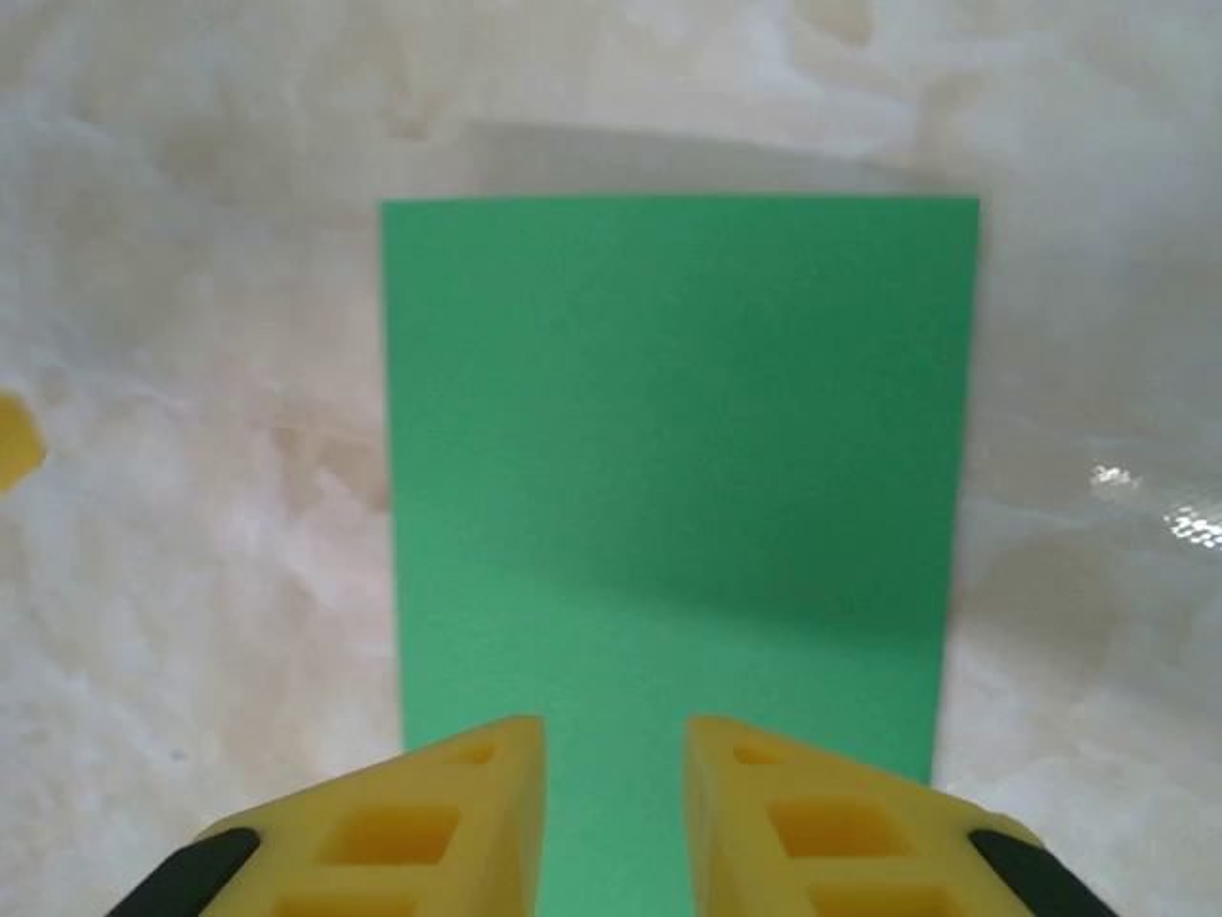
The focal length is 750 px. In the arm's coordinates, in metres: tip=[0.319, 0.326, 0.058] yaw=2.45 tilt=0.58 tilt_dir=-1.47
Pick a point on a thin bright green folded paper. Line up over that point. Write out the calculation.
Thin bright green folded paper: at (669, 497)
Where the gripper would land: (718, 654)
Gap right in the image ≈ -0.009 m
Gap up in the image ≈ 0.028 m
Image right, in the arm's axes = (cos(yaw), sin(yaw)) = (cos(2.45), sin(2.45)) = (-0.770, 0.638)
Image up, in the arm's axes = (-sin(yaw), cos(yaw)) = (-0.638, -0.770)
Move = gap right × image right + gap up × image up = -0.009 × (-0.770, 0.638) + 0.028 × (-0.638, -0.770) = (-0.011, -0.027) m
New position = tip + move = (0.319, 0.326) + (-0.011, -0.027) = (0.308, 0.299) m
Length of the move = √((-0.011)² + (-0.027)²) = 0.029 m
Lined up before moving (within 0.02 m)? 0.029 ≥ 0.02, so no
